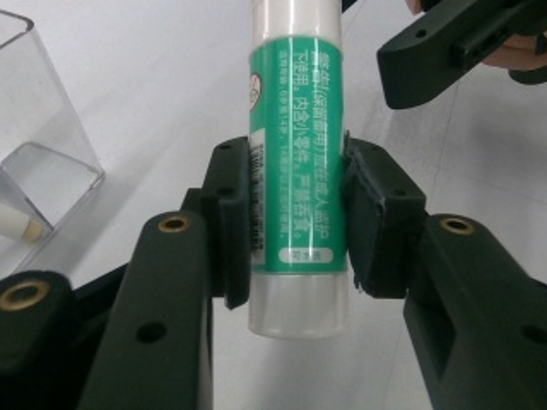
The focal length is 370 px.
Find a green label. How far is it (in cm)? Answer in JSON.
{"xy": [296, 81], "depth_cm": 8.7}
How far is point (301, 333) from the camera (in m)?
0.09
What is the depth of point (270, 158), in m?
0.09
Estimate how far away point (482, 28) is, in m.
0.10
